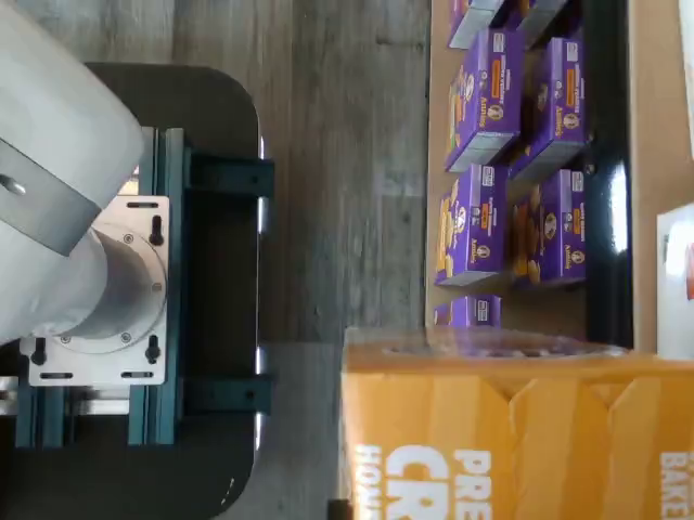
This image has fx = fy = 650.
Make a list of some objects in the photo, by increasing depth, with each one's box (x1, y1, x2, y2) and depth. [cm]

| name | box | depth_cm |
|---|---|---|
| purple cracker box | [434, 296, 501, 328] | 81.5 |
| purple cracker box | [437, 165, 507, 286] | 82.2 |
| purple cracker box | [446, 29, 524, 172] | 84.6 |
| purple cracker box | [510, 38, 586, 182] | 85.1 |
| purple cracker box | [513, 170, 586, 285] | 87.3 |

